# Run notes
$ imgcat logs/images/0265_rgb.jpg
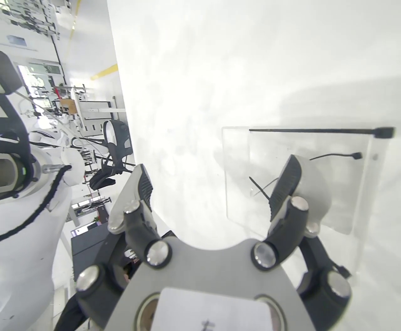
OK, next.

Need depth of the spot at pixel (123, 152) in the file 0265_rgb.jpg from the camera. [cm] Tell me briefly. Depth: 227 cm.
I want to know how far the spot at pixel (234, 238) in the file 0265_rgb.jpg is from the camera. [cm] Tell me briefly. It's 19 cm away.
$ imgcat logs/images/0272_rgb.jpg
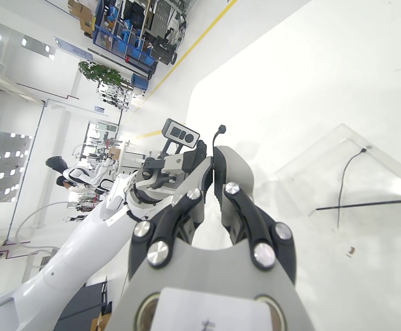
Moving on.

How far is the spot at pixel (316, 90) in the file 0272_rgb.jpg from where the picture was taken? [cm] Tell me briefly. Approximately 21 cm.
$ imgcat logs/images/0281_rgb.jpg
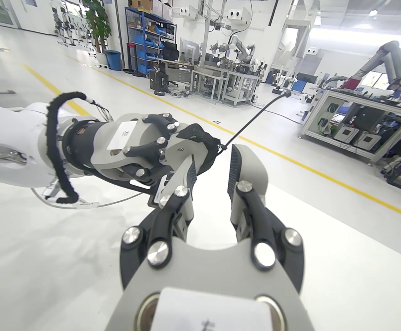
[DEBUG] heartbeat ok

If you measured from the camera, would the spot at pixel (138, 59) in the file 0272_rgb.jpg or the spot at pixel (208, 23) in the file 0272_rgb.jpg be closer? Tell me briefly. That would be the spot at pixel (208, 23) in the file 0272_rgb.jpg.
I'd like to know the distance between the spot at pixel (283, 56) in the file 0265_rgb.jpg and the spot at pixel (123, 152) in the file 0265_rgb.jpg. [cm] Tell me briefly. approx 263 cm
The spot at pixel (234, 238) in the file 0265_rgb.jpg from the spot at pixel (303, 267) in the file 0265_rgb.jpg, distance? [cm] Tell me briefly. 8 cm
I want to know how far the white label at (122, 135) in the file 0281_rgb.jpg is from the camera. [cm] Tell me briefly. Around 14 cm.
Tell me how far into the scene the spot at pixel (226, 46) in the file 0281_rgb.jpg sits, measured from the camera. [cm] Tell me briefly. About 315 cm from the camera.
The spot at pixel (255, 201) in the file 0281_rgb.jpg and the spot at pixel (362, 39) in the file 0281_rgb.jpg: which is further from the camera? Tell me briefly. That would be the spot at pixel (362, 39) in the file 0281_rgb.jpg.
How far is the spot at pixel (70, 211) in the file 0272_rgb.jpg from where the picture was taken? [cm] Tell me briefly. That's 394 cm.
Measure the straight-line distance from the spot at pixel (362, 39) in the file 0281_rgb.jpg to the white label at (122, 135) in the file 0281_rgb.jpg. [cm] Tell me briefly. Approximately 678 cm.
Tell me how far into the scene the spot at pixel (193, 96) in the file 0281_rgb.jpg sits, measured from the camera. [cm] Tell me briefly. That's 382 cm.
